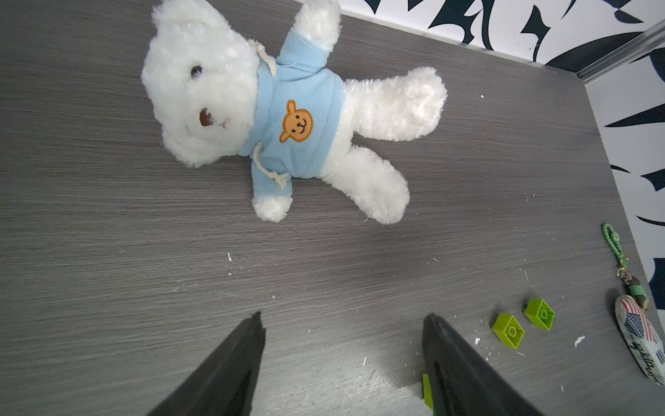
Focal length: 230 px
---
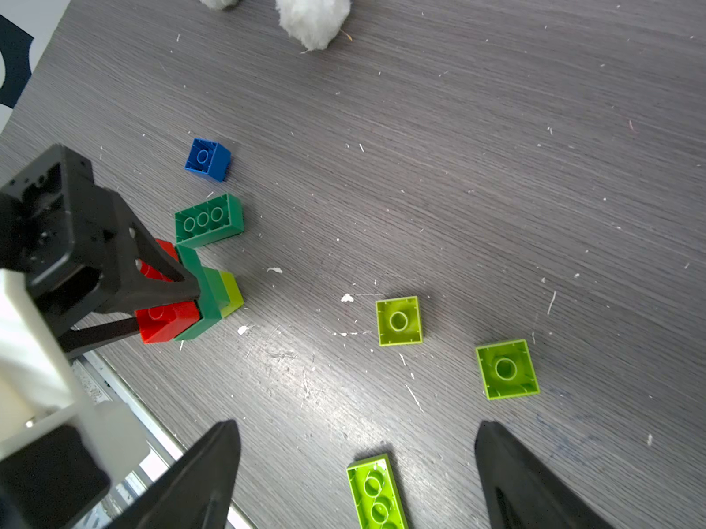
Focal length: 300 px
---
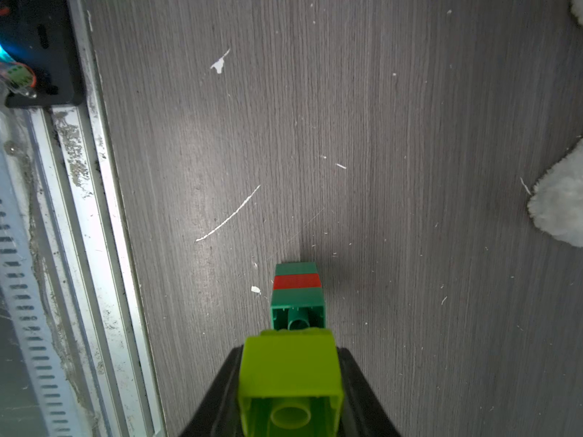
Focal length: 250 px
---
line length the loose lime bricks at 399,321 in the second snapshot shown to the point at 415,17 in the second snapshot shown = 26.0cm
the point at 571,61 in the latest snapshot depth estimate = 20.1cm
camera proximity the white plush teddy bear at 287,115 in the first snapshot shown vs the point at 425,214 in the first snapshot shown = the white plush teddy bear at 287,115 in the first snapshot shown
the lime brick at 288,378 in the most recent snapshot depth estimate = 7.8cm
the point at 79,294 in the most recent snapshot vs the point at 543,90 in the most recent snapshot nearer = the point at 543,90 in the most recent snapshot
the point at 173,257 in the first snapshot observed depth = 25.2cm
